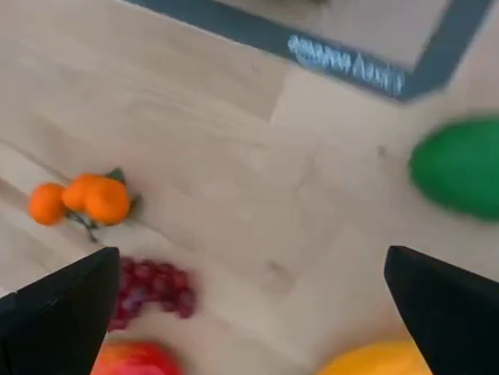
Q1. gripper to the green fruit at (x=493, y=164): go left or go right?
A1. Right.

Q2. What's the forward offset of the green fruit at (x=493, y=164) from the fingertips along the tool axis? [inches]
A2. Approx. 4.0in.

